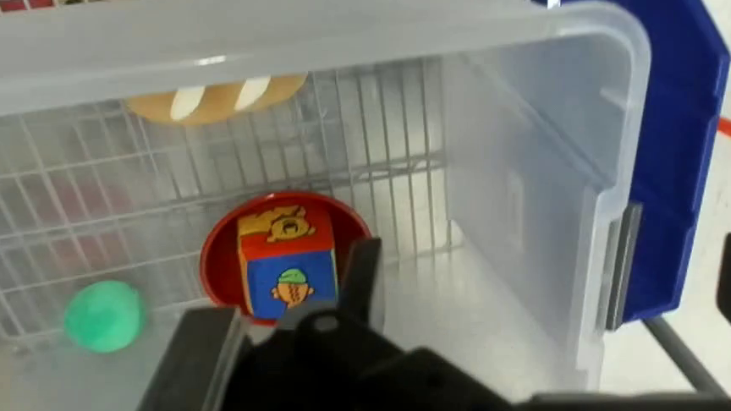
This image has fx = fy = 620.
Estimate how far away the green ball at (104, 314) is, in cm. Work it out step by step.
True size ≈ 6.3 cm
Edge pixels: (104, 281), (104, 352)
Size in the image = 352 - 281 = 71 px
Depth = focal length * true size / size in the image = 620 * 6.3 / 71 = 55.0 cm
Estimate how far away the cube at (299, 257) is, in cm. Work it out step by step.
True size ≈ 7.7 cm
Edge pixels: (241, 265), (334, 253)
Size in the image = sqrt((334 - 241)^2 + (265 - 253)^2) = 94 px
Depth = focal length * true size / size in the image = 620 * 7.7 / 94 = 50.8 cm
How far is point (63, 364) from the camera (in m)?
0.60
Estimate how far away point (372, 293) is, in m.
0.13
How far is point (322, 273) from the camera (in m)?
0.54
